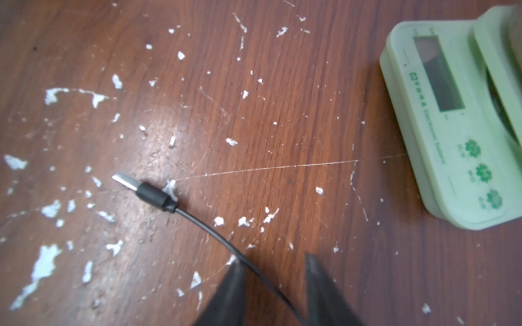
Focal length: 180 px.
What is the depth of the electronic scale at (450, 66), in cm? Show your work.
Real span ≈ 13.3 cm
Edges: (446, 20), (469, 228)
Span in the image = √((469 - 446)² + (228 - 20)²) = 209 px
Depth = focal length × real span / span in the image = 180 × 13.3 / 209 = 11.5 cm
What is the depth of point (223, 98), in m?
0.123
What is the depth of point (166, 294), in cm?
9.6
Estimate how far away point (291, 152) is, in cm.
12.0
